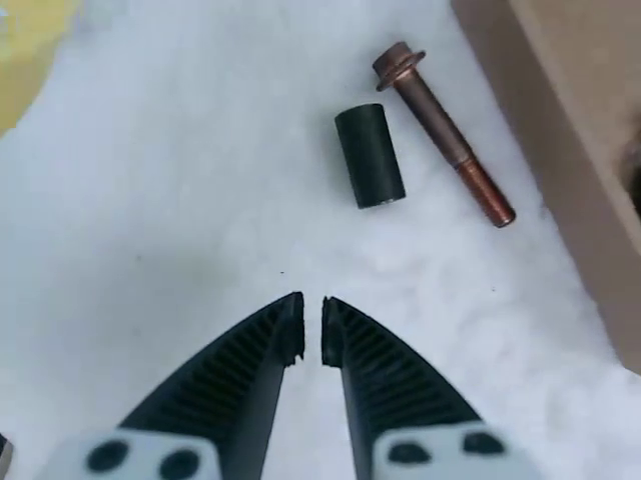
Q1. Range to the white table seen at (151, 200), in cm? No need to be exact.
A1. About 17 centimeters.

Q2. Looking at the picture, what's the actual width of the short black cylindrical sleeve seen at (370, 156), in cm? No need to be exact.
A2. Probably around 2 centimeters.

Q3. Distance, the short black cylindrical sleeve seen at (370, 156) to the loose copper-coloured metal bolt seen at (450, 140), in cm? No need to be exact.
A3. roughly 3 centimeters

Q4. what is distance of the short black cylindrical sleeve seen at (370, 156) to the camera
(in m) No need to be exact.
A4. That's 0.16 meters.

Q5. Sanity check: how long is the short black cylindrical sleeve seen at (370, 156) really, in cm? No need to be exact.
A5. Best guess, 4 centimeters.

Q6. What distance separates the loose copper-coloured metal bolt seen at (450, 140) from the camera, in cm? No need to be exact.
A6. Depth: 17 centimeters.

